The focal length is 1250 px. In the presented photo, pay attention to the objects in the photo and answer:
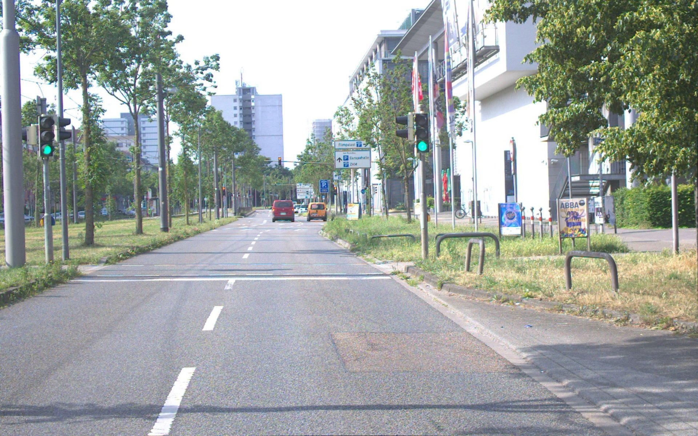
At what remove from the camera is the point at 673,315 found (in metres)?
13.1

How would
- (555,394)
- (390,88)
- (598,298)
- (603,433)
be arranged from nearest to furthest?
(603,433)
(555,394)
(598,298)
(390,88)

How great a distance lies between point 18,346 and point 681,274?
10438 millimetres

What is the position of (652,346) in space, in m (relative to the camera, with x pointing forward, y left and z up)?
(11.86, -2.91, -1.25)

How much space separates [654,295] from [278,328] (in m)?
4.83

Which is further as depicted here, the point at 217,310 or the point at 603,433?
the point at 217,310

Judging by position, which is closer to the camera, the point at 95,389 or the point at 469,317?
the point at 95,389

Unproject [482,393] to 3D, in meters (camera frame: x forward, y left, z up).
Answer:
(9.73, -1.07, -1.40)

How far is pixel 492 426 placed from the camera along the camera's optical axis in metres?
8.31

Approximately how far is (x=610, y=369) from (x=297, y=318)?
18.1ft

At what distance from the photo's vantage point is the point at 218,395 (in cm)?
947

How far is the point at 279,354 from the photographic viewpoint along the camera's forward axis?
12059mm

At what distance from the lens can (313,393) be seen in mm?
9582

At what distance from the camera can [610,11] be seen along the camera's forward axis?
47.7ft

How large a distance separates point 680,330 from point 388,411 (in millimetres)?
4909

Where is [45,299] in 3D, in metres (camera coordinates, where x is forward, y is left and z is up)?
(18.43, 4.46, -1.26)

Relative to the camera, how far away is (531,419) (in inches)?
338

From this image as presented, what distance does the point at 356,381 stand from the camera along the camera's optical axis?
1026cm

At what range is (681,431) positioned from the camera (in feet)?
26.0

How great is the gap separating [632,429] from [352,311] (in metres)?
8.27

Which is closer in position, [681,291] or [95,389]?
[95,389]

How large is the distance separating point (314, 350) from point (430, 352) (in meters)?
1.15

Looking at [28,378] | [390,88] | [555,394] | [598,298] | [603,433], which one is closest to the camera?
[603,433]
